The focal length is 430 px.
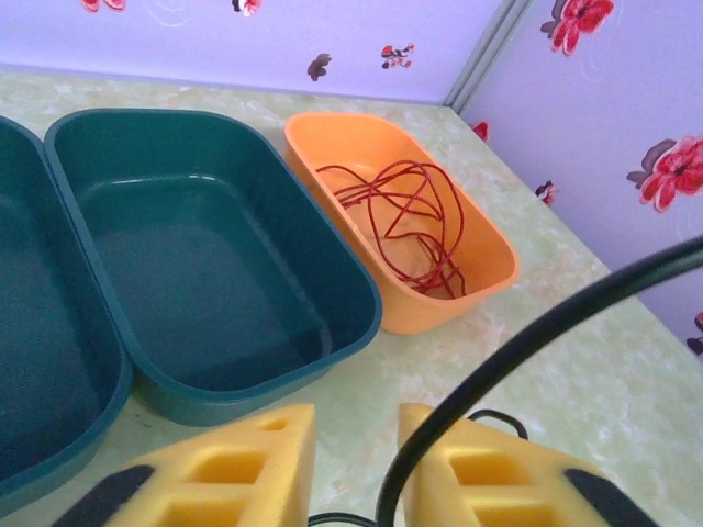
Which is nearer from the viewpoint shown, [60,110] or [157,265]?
[157,265]

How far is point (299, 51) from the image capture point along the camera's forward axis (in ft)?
1.91

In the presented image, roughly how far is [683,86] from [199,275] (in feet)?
2.11

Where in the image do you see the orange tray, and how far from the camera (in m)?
[338,148], 0.478 m

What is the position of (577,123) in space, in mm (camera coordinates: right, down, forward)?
(352, -218, 669)

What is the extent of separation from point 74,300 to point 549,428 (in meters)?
0.38

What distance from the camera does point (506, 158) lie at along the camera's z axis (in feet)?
2.53

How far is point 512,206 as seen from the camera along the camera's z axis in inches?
24.09

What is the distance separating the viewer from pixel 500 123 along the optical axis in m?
0.77

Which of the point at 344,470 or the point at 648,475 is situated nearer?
the point at 344,470

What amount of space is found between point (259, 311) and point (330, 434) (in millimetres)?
103

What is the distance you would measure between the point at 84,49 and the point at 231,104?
157 millimetres

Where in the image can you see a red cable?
(401, 214)

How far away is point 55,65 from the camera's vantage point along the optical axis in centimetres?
45.0

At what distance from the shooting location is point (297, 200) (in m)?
0.35

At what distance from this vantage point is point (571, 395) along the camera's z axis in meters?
0.41

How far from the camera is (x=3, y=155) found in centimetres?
28.2

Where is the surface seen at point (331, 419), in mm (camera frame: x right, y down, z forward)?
(-14, 108, 297)

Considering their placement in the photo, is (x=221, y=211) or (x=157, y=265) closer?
(x=157, y=265)
